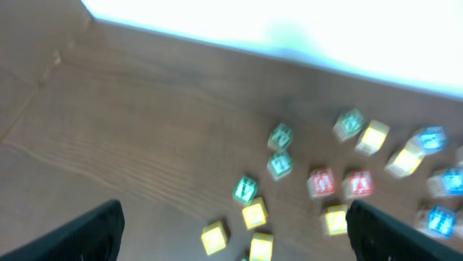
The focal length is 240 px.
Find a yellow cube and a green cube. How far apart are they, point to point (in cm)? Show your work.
Yellow cube: at (214, 235), depth ~ 35.0 cm
Green cube: at (244, 192), depth ~ 37.1 cm
Offset in the image plane ~ 7.6 cm
Depth offset = 37.1 - 35.0 = 2.1 cm
Distance = sqrt(offset in the image plane**2 + depth offset**2) = sqrt(7.6**2 + 2.1**2) = 7.9 cm
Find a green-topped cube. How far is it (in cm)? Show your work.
Pixel: (280, 138)
Opposite edges: (272, 133), (289, 143)
Size in pixels = sqrt((289 - 272)**2 + (143 - 133)**2) = 20 px
True size ~ 3.4 cm
Depth = focal length * true size / size in pixels = 240 * 3.4 / 20 = 40.8 cm
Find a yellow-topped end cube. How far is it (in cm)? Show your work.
Pixel: (255, 212)
Opposite edges: (243, 217), (265, 209)
Size in pixels = sqrt((265 - 243)**2 + (217 - 209)**2) = 23 px
True size ~ 3.5 cm
Depth = focal length * true size / size in pixels = 240 * 3.5 / 23 = 36.5 cm
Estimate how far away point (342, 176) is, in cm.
39.7
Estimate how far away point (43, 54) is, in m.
0.51
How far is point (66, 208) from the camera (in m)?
0.41
